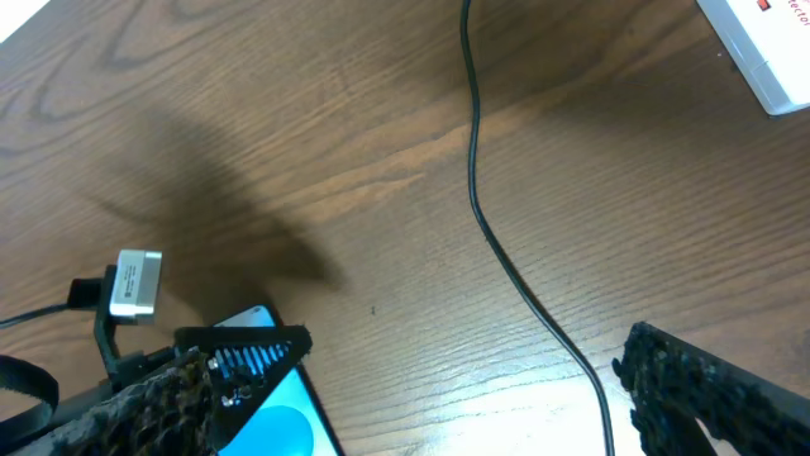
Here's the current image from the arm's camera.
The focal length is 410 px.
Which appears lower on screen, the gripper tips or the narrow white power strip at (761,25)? the gripper tips
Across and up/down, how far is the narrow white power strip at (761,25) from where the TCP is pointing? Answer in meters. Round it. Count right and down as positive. (0.19, -0.08)
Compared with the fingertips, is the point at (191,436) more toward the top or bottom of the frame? bottom
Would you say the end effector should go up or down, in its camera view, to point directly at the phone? down
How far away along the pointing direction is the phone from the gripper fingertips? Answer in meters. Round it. 0.15
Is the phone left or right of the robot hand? left
